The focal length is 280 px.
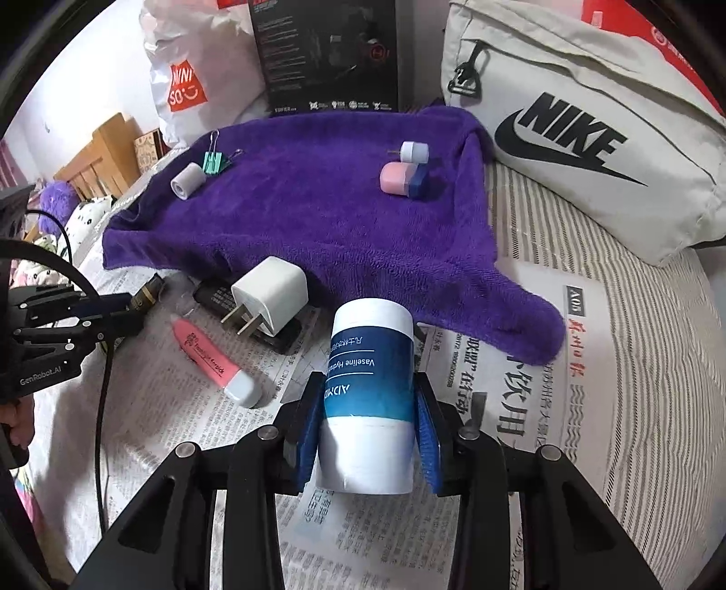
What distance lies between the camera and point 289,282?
0.13 m

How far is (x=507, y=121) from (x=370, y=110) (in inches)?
8.24

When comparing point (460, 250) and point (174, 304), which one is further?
point (174, 304)

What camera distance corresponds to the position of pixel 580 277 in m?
0.15

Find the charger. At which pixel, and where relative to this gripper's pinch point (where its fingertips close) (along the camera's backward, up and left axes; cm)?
[272, 295], offset (0.8, 4.2, 4.5)

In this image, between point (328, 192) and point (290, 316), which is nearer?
point (290, 316)

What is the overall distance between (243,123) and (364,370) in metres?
0.35

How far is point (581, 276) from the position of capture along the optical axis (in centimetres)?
15.1

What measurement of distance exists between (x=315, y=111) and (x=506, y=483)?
0.46 m

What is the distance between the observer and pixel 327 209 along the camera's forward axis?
19.8cm

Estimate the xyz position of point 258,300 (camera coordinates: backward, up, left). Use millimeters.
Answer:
(-118, 4, 49)

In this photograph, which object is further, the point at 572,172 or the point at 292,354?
the point at 572,172

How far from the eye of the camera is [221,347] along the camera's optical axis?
0.481ft

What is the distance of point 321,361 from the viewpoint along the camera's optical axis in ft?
0.46

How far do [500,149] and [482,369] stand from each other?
8.43 inches

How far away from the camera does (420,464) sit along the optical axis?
0.355 ft

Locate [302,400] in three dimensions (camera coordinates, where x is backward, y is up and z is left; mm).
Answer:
(-92, -32, 23)

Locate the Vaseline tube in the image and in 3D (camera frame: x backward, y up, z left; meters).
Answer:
[370, 390], at (-0.091, -0.028, 0.000)

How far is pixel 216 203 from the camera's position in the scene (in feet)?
0.73
